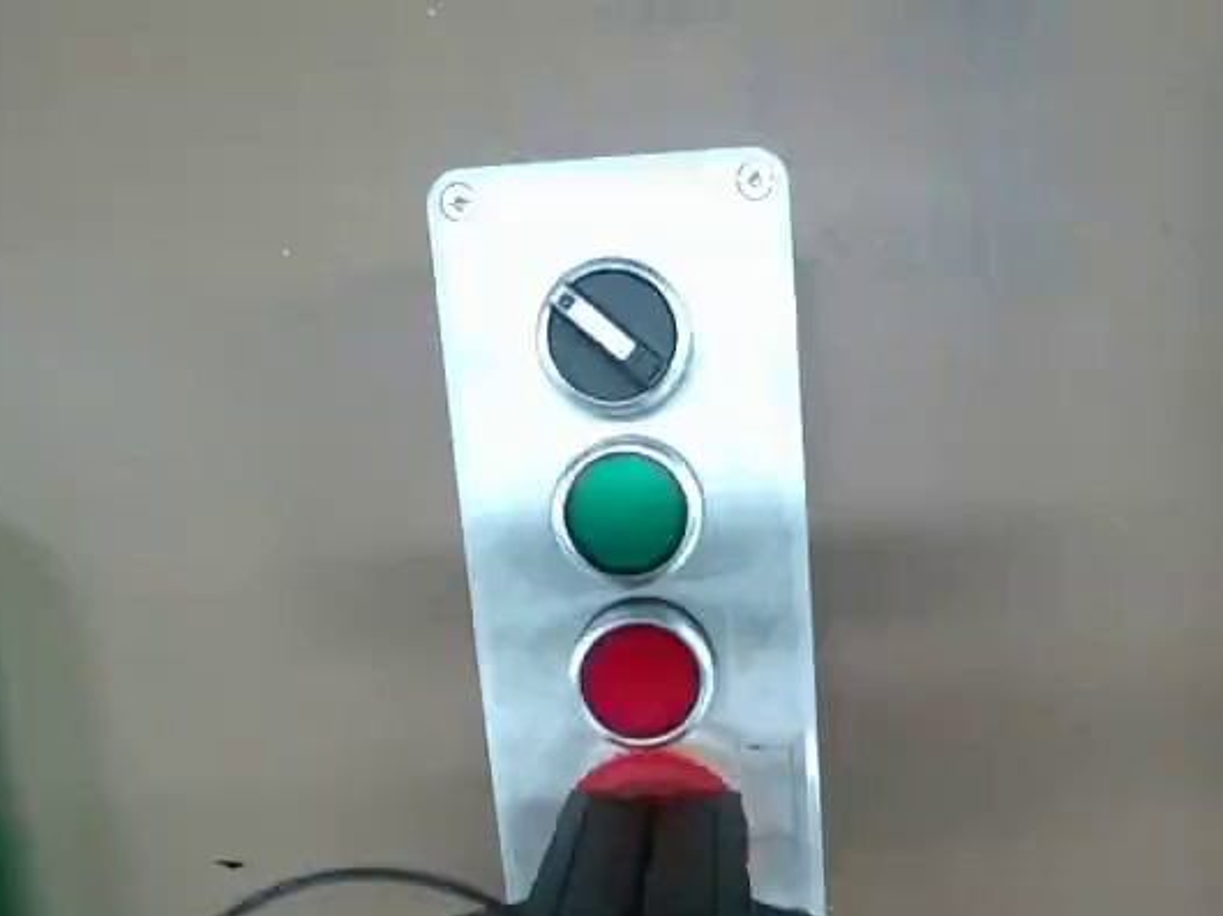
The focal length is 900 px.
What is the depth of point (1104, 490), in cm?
24.7
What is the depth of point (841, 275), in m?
0.238
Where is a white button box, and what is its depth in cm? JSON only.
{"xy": [504, 462], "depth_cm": 17.8}
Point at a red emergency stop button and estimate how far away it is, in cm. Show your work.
Pixel: (654, 776)
Endpoints: (591, 772), (714, 772)
Apparent size = 714 - 591 = 123 px
Physical size ≈ 2.3 cm
Depth = focal length × physical size / apparent size = 900 × 2.3 / 123 = 16.8 cm
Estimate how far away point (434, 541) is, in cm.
25.1
